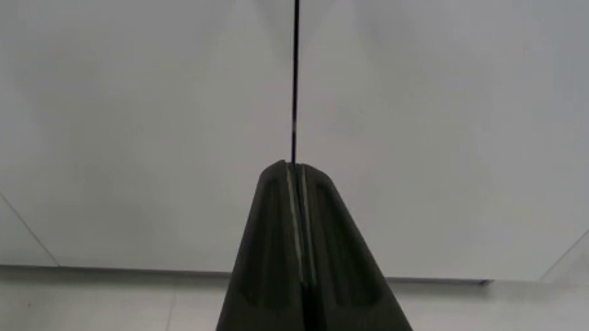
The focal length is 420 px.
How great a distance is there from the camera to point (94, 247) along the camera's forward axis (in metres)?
0.622

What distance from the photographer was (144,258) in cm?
64.7

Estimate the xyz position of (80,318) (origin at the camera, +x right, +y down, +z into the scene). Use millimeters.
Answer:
(-378, 272, 690)

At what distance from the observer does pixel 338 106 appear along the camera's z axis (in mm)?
411

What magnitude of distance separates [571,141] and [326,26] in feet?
0.988

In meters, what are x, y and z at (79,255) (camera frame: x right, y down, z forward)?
(-0.349, 0.147, 0.640)

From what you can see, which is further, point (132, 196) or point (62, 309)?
point (62, 309)

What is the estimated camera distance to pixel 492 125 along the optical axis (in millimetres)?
439

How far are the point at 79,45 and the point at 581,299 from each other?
86.5 centimetres

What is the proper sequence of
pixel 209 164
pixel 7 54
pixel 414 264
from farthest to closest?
1. pixel 414 264
2. pixel 209 164
3. pixel 7 54

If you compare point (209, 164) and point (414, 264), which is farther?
point (414, 264)

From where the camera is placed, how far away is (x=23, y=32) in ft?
1.099

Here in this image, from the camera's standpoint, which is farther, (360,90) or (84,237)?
(84,237)

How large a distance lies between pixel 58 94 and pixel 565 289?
851 millimetres

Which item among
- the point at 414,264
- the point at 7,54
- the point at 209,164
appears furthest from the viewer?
the point at 414,264

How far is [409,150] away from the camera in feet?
1.520

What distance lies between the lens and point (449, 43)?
361mm

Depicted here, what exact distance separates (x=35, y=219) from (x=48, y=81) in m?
0.278

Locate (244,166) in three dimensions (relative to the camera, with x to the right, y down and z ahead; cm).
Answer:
(-5.9, 0.3, 47.9)

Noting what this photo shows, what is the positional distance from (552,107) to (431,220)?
213 millimetres

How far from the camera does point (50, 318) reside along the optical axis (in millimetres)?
688

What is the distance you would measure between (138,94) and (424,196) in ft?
1.174

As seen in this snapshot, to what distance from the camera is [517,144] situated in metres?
0.461
